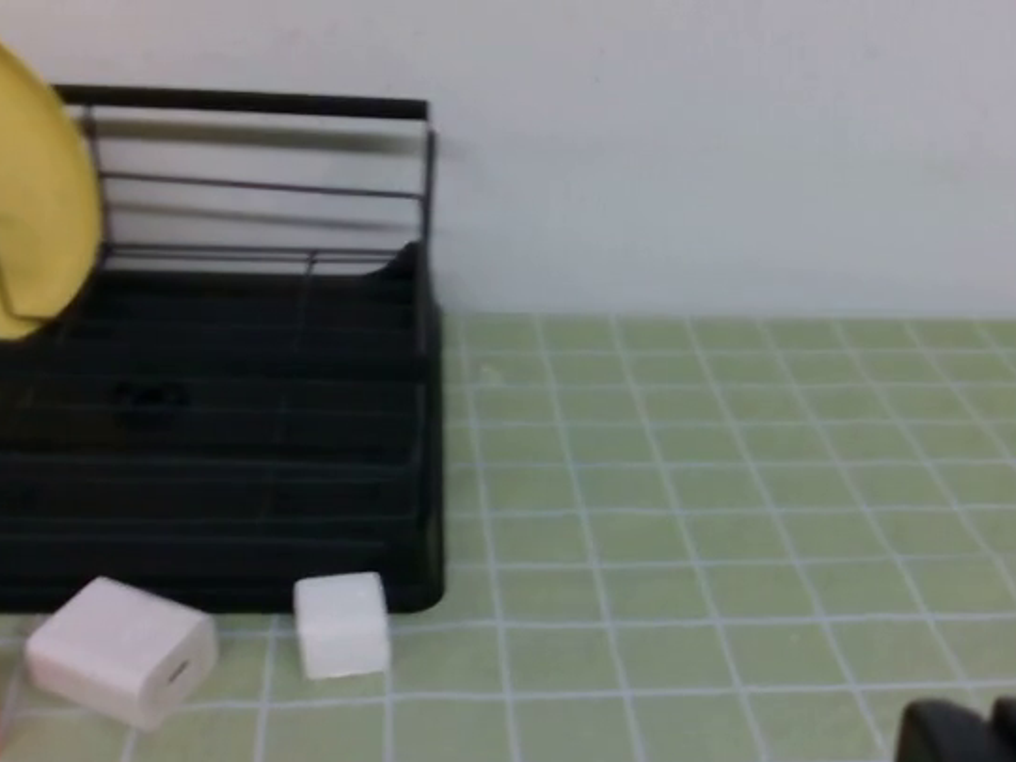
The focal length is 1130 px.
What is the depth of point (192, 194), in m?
0.706
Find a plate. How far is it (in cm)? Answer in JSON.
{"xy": [15, 198], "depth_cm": 61.2}
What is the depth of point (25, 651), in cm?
47.2
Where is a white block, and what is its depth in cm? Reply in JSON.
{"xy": [125, 653], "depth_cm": 44.3}
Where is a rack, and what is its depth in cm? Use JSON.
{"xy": [213, 437], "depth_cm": 57.7}
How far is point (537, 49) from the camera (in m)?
0.673
